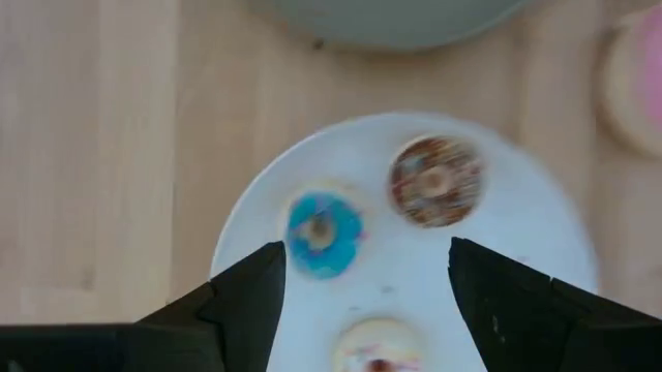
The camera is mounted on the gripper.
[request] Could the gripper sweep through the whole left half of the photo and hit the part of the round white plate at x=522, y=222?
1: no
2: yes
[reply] 1
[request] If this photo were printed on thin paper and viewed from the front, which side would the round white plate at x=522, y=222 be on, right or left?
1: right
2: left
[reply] 1
